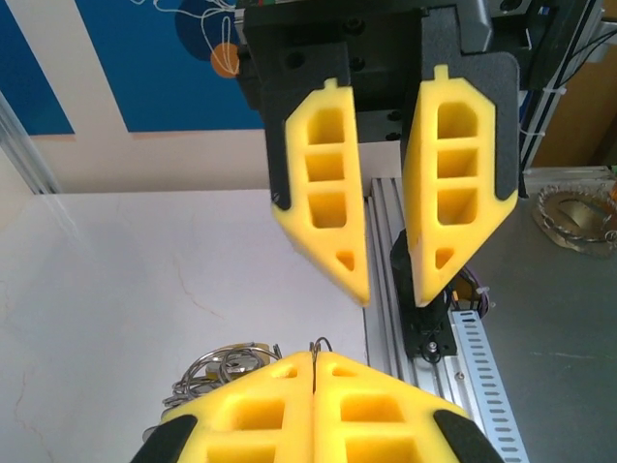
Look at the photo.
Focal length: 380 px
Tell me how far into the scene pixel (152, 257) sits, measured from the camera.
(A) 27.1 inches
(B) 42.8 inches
A
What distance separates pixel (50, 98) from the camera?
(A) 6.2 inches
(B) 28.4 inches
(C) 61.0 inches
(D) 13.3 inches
B
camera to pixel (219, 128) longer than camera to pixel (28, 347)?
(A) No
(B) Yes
B
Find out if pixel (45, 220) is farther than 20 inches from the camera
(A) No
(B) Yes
B
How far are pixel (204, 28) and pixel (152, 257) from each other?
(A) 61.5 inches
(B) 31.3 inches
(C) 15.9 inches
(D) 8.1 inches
C
